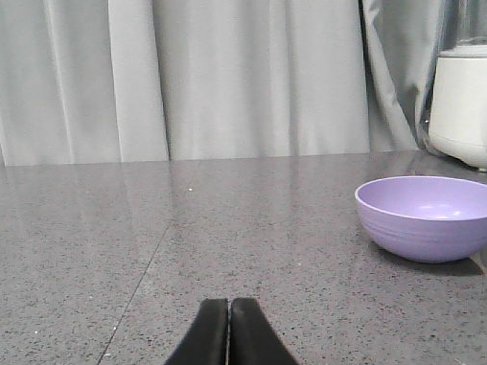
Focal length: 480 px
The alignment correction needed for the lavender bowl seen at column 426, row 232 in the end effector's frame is 166 millimeters to the right and 88 millimeters down.
